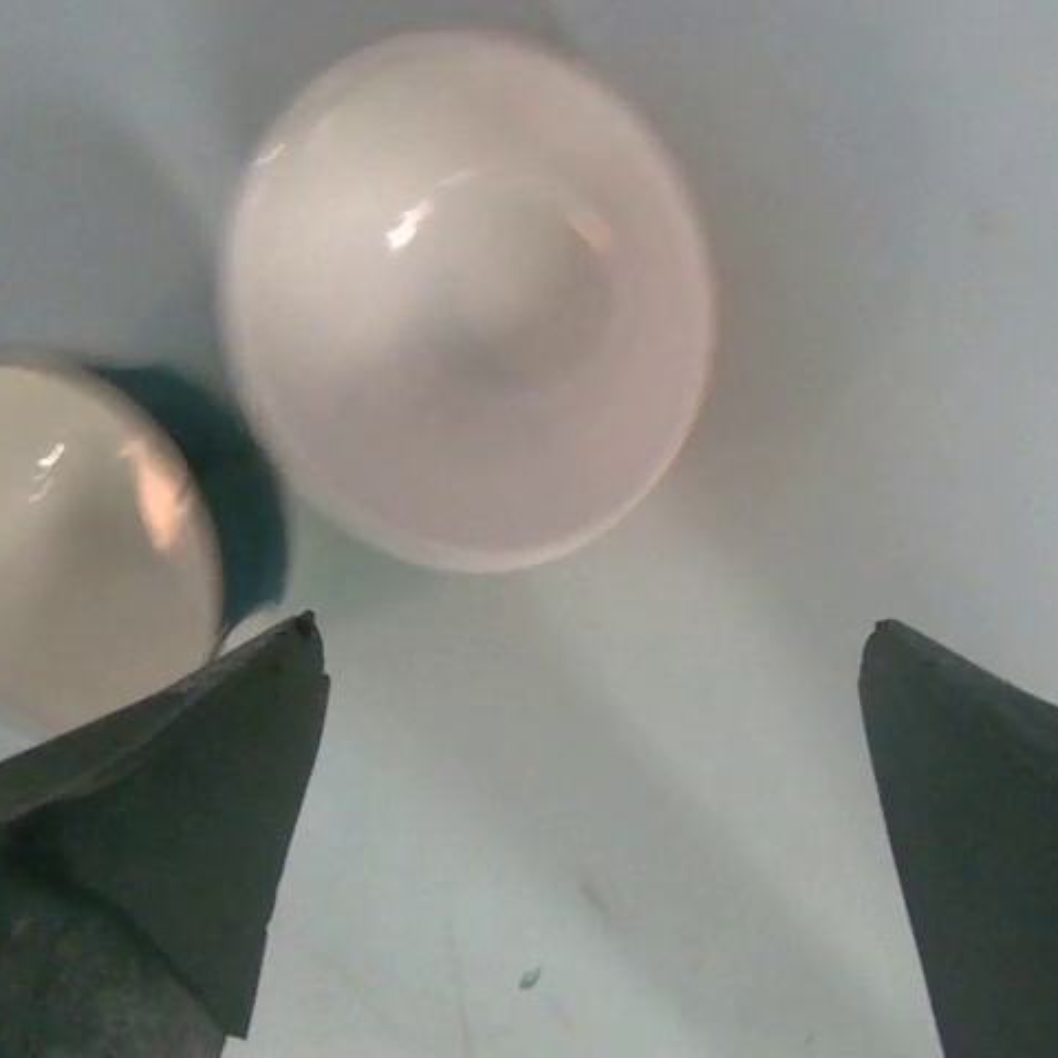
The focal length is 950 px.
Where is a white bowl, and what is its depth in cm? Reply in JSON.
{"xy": [472, 296], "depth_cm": 27.0}
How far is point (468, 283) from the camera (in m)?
0.27
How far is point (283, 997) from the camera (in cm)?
37.8
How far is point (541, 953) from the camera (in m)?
0.34
